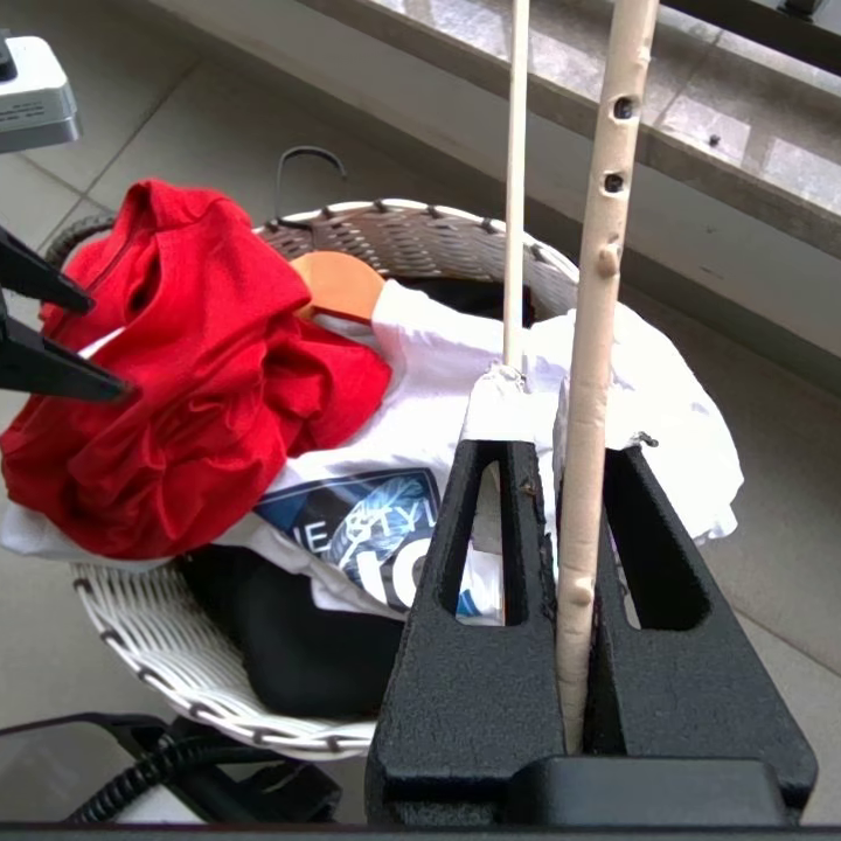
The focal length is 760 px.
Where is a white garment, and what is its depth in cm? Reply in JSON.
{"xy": [341, 521], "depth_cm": 43.7}
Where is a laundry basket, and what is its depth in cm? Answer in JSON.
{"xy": [424, 241], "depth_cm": 52.6}
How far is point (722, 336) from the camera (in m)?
0.789
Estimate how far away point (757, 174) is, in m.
0.536
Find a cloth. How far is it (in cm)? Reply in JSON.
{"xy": [144, 468], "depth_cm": 39.7}
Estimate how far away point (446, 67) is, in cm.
64.7
